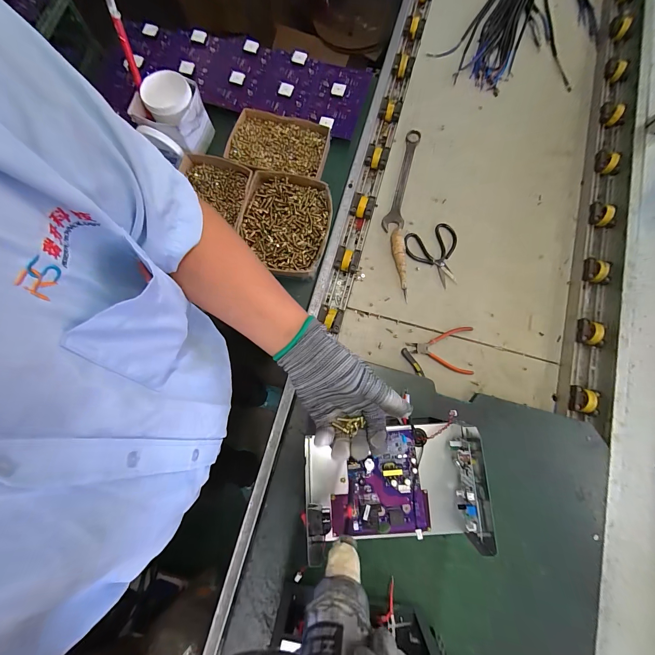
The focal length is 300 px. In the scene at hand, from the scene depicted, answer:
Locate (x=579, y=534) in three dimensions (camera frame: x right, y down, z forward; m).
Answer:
(0.442, 0.363, 0.525)

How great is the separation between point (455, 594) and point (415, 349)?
44.2 cm

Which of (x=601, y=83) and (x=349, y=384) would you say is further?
(x=601, y=83)

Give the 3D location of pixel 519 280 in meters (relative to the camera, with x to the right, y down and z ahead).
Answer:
(0.464, -0.114, 0.724)

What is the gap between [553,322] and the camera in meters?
0.71

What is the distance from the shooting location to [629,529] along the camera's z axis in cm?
54.6

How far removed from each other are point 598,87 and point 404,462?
1.18m

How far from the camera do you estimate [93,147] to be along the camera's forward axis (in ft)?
0.69

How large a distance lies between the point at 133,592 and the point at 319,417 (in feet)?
4.27

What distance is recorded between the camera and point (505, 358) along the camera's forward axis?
68.4cm

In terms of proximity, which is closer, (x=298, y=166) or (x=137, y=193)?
(x=137, y=193)

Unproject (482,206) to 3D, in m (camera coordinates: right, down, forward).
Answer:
(0.404, -0.313, 0.776)

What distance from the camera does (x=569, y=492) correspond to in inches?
21.53

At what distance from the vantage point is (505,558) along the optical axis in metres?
0.51

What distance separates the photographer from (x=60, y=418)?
0.600 ft

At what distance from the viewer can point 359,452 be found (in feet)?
1.13

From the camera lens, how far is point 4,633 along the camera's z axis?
0.19 m

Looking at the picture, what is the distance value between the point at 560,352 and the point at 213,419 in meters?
0.76

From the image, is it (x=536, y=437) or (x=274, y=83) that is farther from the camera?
(x=274, y=83)

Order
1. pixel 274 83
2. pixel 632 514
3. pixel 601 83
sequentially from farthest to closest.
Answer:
pixel 601 83 > pixel 274 83 > pixel 632 514

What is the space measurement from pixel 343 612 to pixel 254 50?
41.10 inches

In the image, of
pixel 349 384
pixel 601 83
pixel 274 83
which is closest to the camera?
pixel 349 384

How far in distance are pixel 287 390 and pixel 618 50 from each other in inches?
52.47
